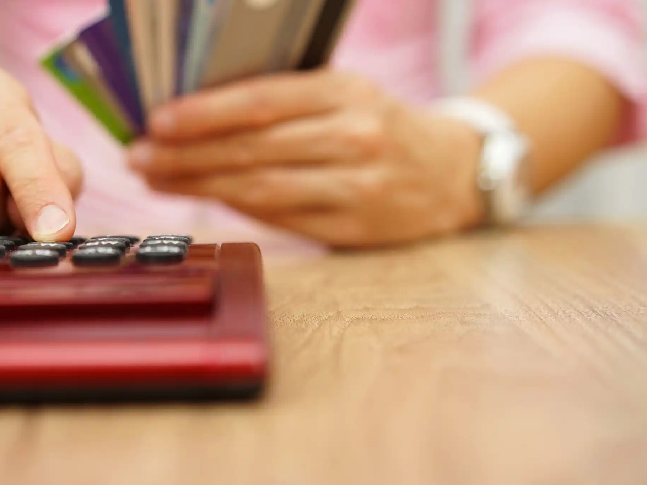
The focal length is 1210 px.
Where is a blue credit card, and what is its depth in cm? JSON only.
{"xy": [124, 46], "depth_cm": 51.6}
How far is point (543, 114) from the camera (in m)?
0.624
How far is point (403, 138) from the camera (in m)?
0.556
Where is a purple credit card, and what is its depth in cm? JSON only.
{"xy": [184, 24], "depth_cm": 49.8}
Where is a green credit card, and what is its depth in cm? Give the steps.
Location: (87, 96)
Opposite edges: (47, 54), (131, 141)
Size in the image = sqrt((131 - 47)**2 + (141 - 54)**2) = 121 px
Actual size ~ 5.4 cm
Depth = focal length * actual size / size in the image = 1210 * 5.4 / 121 = 54.0 cm
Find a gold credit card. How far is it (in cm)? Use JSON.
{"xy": [251, 17], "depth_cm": 50.0}
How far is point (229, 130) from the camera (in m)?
0.539
